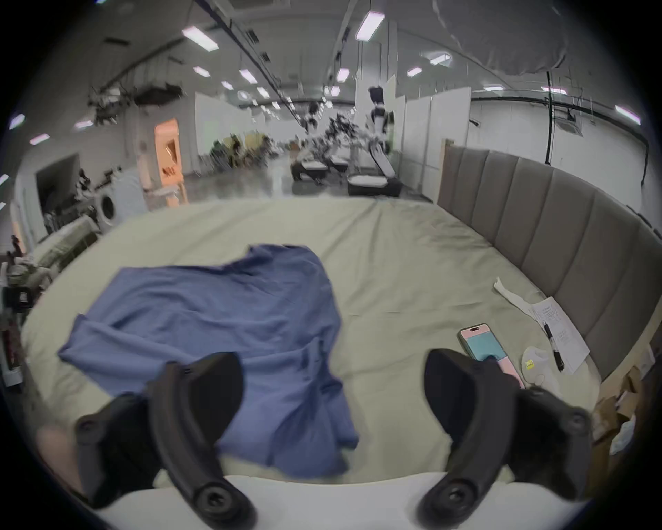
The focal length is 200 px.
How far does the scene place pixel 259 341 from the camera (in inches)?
10.40

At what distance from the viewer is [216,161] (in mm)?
5335

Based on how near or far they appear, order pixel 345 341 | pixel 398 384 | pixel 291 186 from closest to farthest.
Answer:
pixel 398 384 < pixel 345 341 < pixel 291 186

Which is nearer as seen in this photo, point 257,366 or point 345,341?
point 257,366

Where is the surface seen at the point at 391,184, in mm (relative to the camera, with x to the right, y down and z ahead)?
(774, -1031, 2292)

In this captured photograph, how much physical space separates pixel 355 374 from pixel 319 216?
0.599 meters

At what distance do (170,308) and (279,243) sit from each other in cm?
32.9

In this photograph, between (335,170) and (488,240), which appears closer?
(488,240)

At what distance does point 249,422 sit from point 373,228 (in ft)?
1.985

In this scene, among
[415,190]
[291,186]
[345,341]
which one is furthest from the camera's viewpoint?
[291,186]

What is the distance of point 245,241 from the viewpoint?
548mm

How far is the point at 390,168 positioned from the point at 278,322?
2572mm

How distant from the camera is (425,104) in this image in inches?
89.23

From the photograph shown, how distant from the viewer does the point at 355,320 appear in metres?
0.316

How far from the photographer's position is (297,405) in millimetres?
185

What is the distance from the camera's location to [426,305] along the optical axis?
1.121ft

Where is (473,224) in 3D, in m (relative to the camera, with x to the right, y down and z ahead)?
(0.596, -0.170, 0.669)

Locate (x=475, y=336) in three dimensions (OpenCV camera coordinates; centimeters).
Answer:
(25.0, 12.3, 26.4)

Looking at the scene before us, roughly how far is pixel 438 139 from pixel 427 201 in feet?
3.388

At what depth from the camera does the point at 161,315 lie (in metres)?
0.284

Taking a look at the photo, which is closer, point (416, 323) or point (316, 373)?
point (316, 373)

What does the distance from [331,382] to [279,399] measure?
6.7 cm

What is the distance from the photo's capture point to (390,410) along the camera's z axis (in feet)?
0.620
